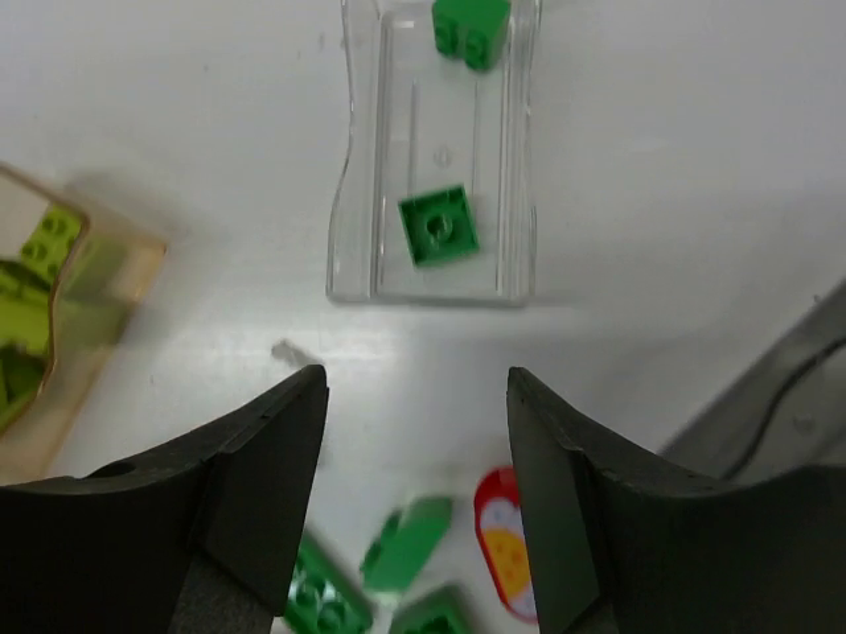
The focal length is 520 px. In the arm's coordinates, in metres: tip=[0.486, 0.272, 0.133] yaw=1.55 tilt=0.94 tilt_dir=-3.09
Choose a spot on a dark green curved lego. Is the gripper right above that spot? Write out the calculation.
Dark green curved lego: pixel (471, 27)
Spot straight below the gripper: (445, 366)
Offset right in the image ~ 0.014 m
Offset up in the image ~ 0.153 m
Image right, in the arm's axes = (cos(yaw), sin(yaw)) = (cos(1.55), sin(1.55)) = (0.021, 1.000)
Image up, in the arm's axes = (-sin(yaw), cos(yaw)) = (-1.000, 0.021)
Move = offset right * image right + offset up * image up = 0.014 * (0.021, 1.000) + 0.153 * (-1.000, 0.021) = (-0.153, 0.017) m
Target = tip + move = (0.486, 0.272) + (-0.153, 0.017) = (0.333, 0.289) m
Distance to move = sqrt((-0.153)**2 + 0.017**2) = 0.154 m
Lined up (within 0.02 m)? 0.154 >= 0.02, so no
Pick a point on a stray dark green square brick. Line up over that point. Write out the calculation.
Stray dark green square brick: pixel (439, 225)
Spot straight below the gripper: (445, 366)
Offset right in the image ~ -0.001 m
Offset up in the image ~ 0.067 m
Image right, in the arm's axes = (cos(yaw), sin(yaw)) = (cos(1.55), sin(1.55)) = (0.021, 1.000)
Image up, in the arm's axes = (-sin(yaw), cos(yaw)) = (-1.000, 0.021)
Move = offset right * image right + offset up * image up = -0.001 * (0.021, 1.000) + 0.067 * (-1.000, 0.021) = (-0.067, 0.000) m
Target = tip + move = (0.486, 0.272) + (-0.067, 0.000) = (0.419, 0.272) m
Distance to move = sqrt((-0.067)**2 + 0.000**2) = 0.067 m
Lined up already (within 0.02 m)? 0.067 >= 0.02, so no
